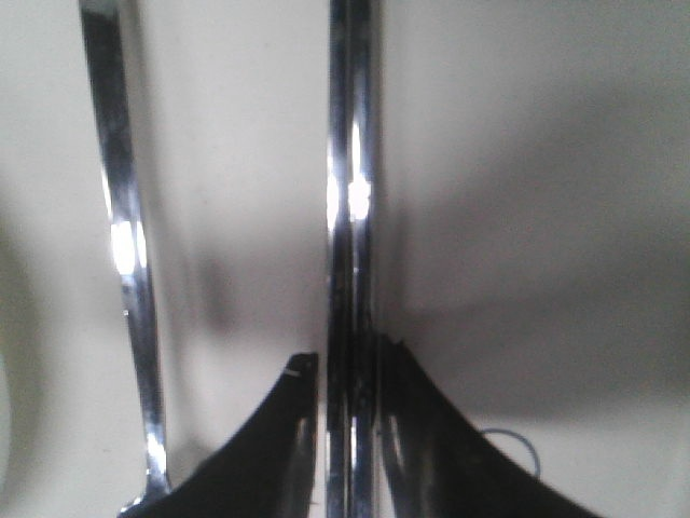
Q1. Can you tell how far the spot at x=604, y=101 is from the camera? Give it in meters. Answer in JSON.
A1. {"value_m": 0.104}

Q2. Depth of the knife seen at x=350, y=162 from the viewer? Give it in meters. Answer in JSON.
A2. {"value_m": 0.112}

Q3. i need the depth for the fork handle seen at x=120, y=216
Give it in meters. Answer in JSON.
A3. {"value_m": 0.119}

